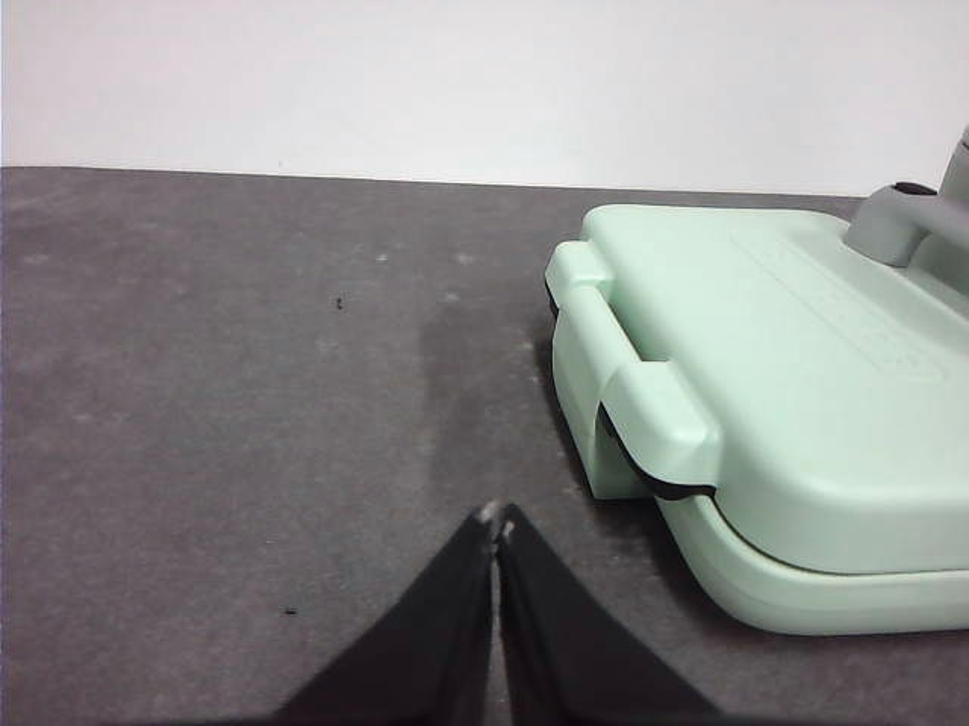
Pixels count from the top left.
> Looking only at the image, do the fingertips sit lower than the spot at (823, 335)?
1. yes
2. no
1
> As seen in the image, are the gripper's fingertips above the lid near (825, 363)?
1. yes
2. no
2
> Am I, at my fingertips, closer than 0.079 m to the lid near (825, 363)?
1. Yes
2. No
2
